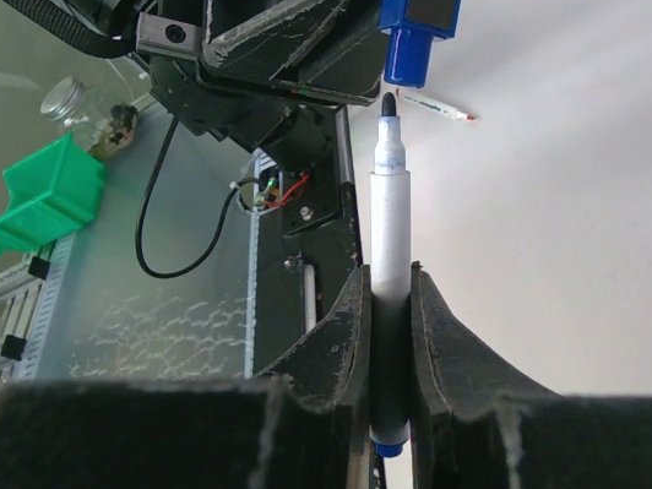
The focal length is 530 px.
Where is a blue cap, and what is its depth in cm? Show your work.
Pixel: (411, 41)
Endpoints: (403, 84), (413, 30)
Span in the image = sqrt((413 - 403)^2 + (84 - 30)^2) = 55 px
Real span ≈ 1.1 cm
Depth = focal length * real span / span in the image = 530 * 1.1 / 55 = 10.6 cm
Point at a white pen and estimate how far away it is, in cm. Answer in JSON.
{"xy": [439, 108], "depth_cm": 54.8}
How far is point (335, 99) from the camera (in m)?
0.179
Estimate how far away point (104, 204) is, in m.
0.780
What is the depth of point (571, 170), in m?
0.443
